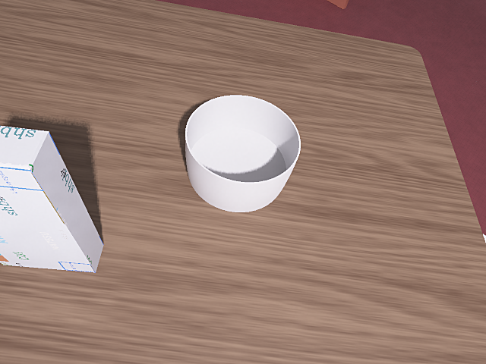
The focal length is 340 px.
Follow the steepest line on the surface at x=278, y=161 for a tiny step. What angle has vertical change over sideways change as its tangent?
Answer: 0°
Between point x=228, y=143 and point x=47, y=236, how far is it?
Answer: 150 millimeters
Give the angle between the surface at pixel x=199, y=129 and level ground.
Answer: 88°
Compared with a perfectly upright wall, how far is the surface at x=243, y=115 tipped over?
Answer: 2°
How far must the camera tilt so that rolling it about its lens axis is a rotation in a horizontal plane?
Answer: 35°
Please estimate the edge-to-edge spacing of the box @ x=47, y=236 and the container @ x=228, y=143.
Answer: 72 millimeters
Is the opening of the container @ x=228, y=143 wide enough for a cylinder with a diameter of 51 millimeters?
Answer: Yes
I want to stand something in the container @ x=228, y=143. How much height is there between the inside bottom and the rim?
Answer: 34 millimeters
